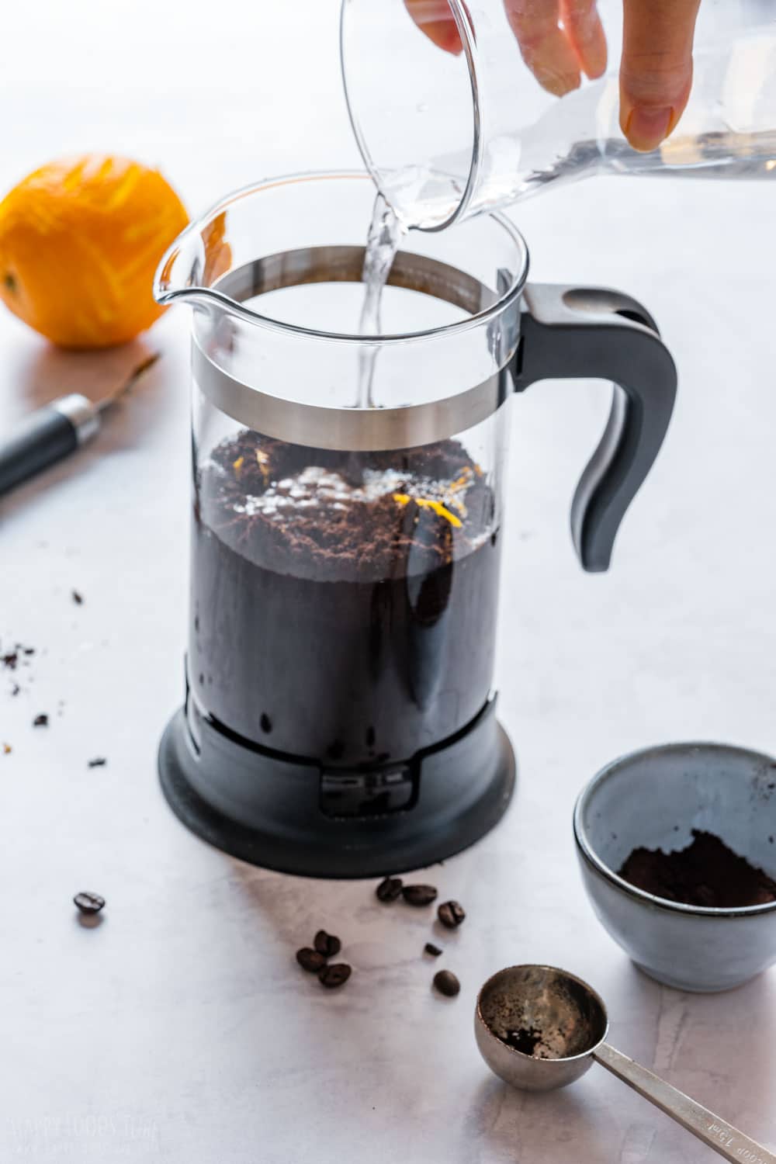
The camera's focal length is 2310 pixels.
How much is the distance from the surface at column 626, row 649 to the black base of french press @ column 334, row 800? approximately 6 inches
From the black plastic handle @ column 636, row 395, how far is the french press @ column 372, row 517? approximately 4 inches
How much distance separates the camera from the black plastic handle @ column 636, row 395? approximately 29 inches
Which of these two is further from the camera: the french press @ column 372, row 517, the surface at column 626, row 649? the surface at column 626, row 649
